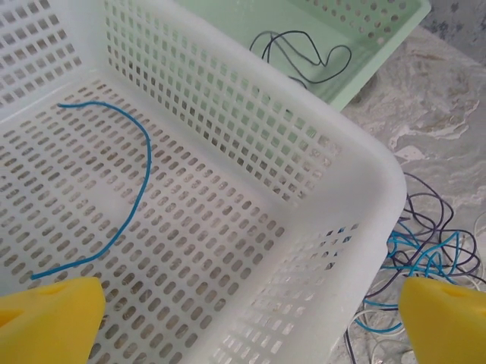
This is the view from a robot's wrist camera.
<question>Should the jaws be shifted right to match up with the teal basket near (372, 26)?</question>
<answer>Yes</answer>
<question>depth from camera for the teal basket near (372, 26)
In cm, please.</question>
<answer>37.7</answer>
<question>The teal basket near (372, 26): how far above or below the gripper axis, as the wrist camera sees it (cm)? Count down as positive.</question>
<answer>-8.9</answer>
<question>Quick check: fingertips to the white basket near (247, 258), along the approach axis, how far (cm)?</question>
<answer>12.8</answer>
